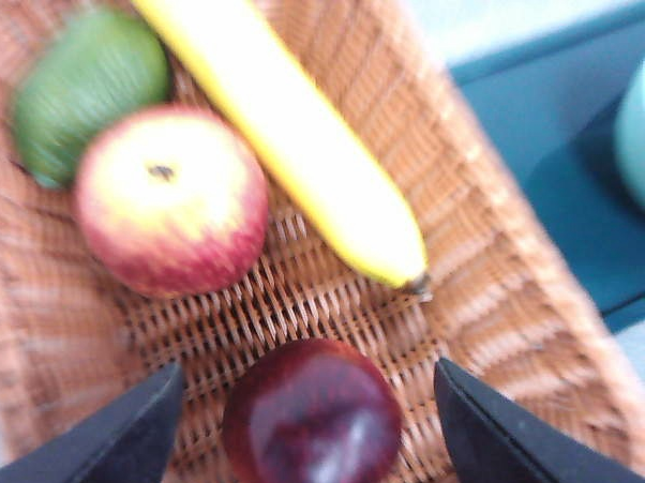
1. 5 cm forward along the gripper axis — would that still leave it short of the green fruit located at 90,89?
Yes.
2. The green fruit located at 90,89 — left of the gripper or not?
Yes.
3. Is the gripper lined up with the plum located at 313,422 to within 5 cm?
Yes.
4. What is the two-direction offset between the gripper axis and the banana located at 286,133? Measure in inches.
0.4 to the left; 1.9 up
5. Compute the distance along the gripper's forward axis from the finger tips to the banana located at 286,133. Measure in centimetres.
10.4
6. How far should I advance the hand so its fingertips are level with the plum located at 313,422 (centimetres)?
1.7
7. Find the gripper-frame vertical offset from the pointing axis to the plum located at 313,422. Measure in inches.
1.1 down
